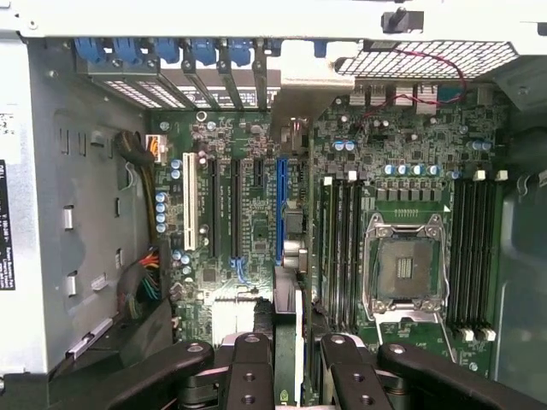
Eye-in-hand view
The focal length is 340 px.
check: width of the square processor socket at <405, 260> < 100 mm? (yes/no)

yes

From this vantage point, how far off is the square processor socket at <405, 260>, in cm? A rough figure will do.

The camera is 31 cm from the square processor socket at <405, 260>.

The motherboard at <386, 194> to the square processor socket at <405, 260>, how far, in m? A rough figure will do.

Just about 0.06 m.

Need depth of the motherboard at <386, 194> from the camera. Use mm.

Estimated at 306 mm.

